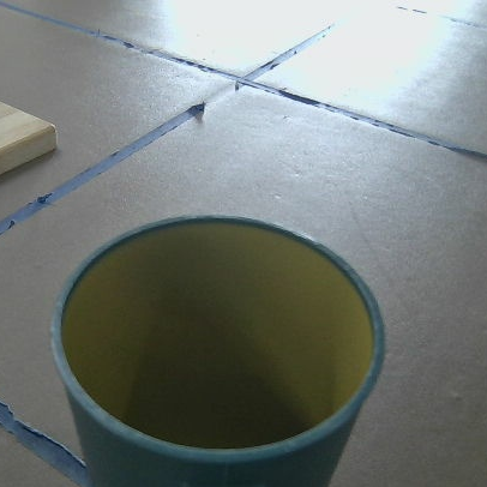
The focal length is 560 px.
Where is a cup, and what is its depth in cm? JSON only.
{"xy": [234, 318], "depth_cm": 17.8}
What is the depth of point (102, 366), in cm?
16.9
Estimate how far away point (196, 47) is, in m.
0.580
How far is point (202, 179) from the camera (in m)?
0.380
